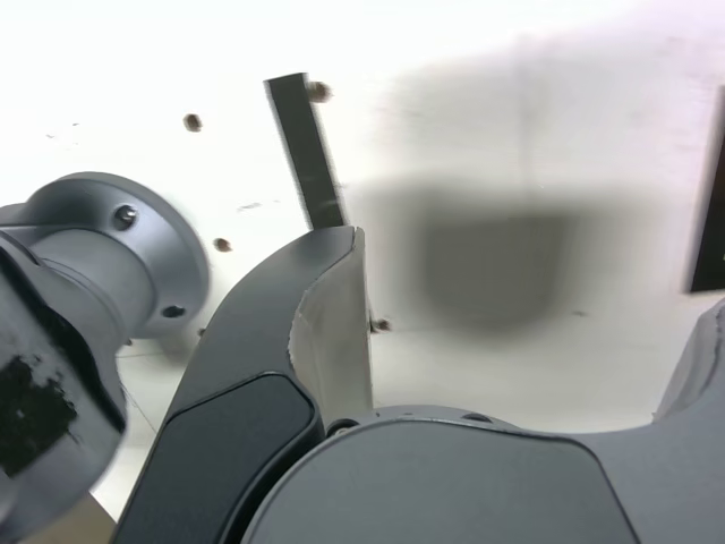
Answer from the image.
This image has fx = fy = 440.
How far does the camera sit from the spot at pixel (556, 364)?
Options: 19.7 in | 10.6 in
10.6 in
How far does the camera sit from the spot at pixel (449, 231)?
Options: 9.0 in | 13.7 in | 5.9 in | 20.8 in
9.0 in
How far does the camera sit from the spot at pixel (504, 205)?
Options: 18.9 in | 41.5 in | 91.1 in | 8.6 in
8.6 in
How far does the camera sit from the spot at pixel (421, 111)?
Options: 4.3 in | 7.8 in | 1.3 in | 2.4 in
7.8 in
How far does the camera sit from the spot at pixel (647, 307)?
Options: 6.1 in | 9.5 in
9.5 in
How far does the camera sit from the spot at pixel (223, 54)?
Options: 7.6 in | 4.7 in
7.6 in
